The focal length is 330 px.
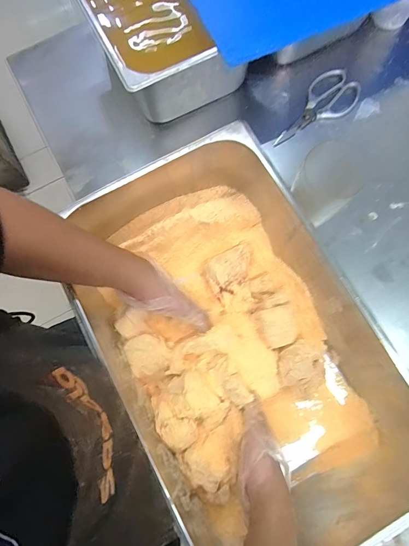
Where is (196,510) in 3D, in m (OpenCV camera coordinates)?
(-0.011, 0.295, 0.405)

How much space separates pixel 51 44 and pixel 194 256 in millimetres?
547

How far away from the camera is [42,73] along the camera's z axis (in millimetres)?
676

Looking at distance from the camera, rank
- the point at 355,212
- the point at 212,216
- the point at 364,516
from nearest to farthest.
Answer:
the point at 364,516 → the point at 212,216 → the point at 355,212

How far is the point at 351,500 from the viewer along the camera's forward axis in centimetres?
41.7

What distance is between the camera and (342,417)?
0.513 m

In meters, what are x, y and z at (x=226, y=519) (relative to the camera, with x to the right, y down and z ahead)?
(0.031, 0.346, 0.457)

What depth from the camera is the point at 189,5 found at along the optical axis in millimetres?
725

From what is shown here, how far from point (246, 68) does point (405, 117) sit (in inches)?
12.44

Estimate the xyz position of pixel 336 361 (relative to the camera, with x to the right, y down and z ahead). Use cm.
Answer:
(21.4, 14.3, 52.7)

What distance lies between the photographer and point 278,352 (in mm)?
489

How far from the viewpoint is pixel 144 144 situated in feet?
2.006

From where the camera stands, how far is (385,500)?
38.8cm

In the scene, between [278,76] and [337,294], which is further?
[278,76]

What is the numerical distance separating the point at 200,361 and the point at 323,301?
0.642 feet

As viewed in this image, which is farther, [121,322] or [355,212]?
[355,212]

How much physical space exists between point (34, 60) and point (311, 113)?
574mm

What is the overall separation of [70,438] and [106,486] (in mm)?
93

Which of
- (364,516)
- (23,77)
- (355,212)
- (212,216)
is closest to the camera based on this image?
(364,516)

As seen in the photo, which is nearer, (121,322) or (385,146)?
(121,322)

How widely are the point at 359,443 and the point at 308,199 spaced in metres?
0.378

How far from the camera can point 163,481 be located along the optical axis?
37.2cm

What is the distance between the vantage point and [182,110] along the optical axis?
0.610 meters
